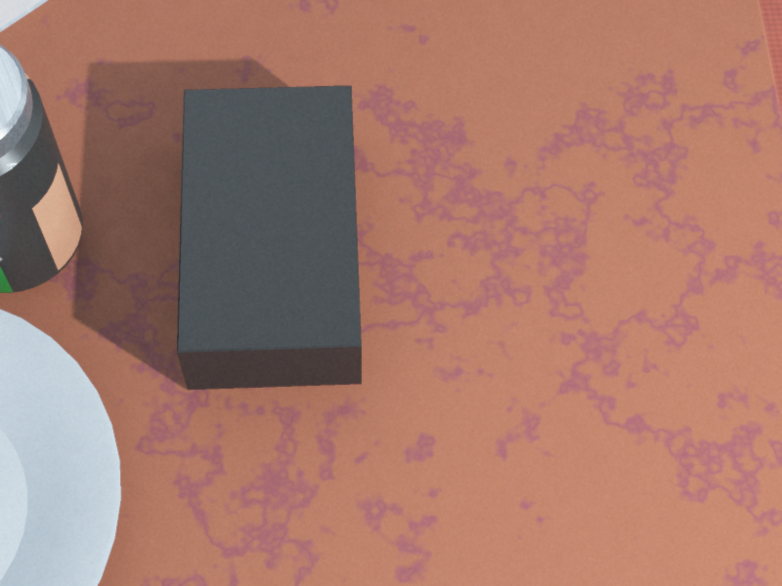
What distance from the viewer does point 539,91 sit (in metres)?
0.737

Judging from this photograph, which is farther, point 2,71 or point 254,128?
point 254,128

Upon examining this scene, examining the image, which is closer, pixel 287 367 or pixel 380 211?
pixel 287 367

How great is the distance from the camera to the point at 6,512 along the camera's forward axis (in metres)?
0.624

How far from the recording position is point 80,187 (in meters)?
0.706

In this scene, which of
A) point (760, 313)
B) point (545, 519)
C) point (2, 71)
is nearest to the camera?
point (2, 71)

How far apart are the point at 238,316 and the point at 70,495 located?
0.109m

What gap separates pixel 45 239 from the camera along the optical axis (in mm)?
647

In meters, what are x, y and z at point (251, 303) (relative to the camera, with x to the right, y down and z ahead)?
(-0.063, 0.005, 0.628)

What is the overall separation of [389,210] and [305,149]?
0.200ft

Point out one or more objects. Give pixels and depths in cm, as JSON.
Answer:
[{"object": "box", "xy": [269, 239], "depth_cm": 64.3}]

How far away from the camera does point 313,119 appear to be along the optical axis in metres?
0.673

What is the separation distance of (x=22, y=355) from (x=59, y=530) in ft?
0.283

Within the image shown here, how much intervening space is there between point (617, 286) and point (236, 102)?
0.680 feet

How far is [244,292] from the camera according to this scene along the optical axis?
0.631 m

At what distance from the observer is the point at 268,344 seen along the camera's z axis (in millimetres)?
619

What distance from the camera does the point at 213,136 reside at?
0.668 meters

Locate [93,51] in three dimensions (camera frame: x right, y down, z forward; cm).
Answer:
(-15.9, -12.9, 74.3)
